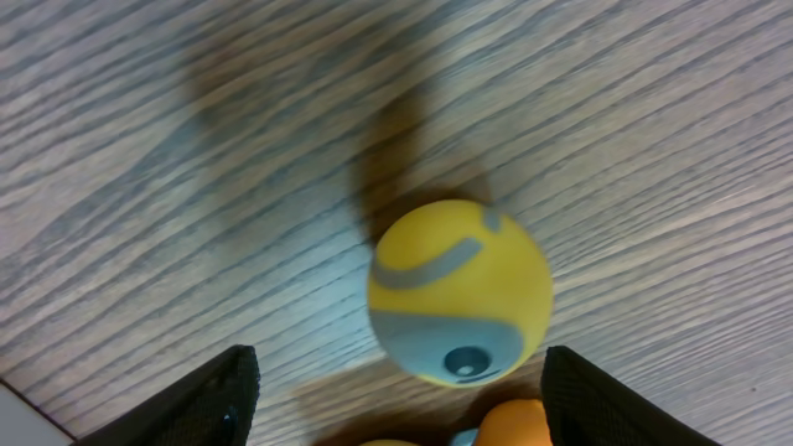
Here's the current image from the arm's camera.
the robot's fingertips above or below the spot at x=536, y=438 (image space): above
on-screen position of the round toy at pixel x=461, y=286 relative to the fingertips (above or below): above
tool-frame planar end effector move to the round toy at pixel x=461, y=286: 1.8 cm to the right; 1.3 cm up
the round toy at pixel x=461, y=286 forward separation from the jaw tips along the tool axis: 1.6 cm
